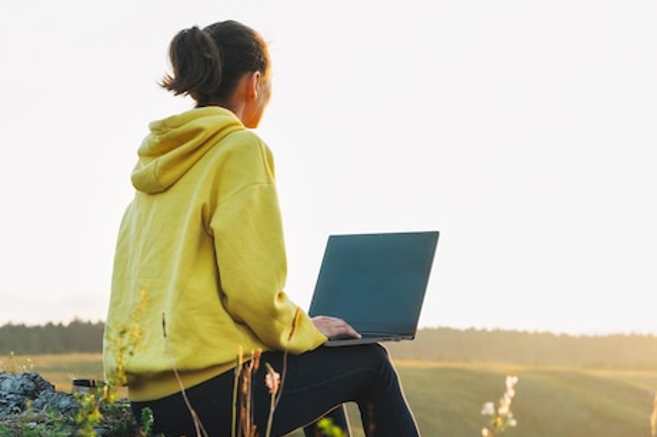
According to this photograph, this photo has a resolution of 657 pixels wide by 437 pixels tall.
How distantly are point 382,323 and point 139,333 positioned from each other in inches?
62.1

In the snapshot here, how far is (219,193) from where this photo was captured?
441cm

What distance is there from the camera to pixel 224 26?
4.67 m

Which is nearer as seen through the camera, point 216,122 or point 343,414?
point 216,122

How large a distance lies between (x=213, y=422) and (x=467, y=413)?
15467 millimetres

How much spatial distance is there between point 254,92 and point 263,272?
3.07 ft

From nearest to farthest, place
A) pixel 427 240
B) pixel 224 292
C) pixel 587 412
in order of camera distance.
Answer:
pixel 224 292, pixel 427 240, pixel 587 412

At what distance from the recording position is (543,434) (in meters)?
19.2

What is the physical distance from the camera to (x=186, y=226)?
4369 mm

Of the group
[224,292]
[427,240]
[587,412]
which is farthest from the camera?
[587,412]

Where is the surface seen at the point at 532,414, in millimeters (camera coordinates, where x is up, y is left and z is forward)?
(-4096, -4243, 20357)

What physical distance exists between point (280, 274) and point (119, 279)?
966 mm

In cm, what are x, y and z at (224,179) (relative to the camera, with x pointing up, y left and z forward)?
(17, 46, 439)

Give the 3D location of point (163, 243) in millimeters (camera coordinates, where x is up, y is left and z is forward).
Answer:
(-114, 746, 4505)

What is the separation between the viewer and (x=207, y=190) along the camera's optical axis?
4389mm

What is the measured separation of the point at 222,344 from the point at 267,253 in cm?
45

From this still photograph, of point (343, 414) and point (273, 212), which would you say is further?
point (343, 414)

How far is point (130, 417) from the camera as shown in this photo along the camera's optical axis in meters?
6.66

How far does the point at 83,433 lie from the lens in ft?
12.9

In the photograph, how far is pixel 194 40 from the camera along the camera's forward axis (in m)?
4.59

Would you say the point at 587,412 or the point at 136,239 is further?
the point at 587,412

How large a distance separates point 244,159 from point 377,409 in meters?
1.38

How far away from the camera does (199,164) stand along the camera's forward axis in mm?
4476
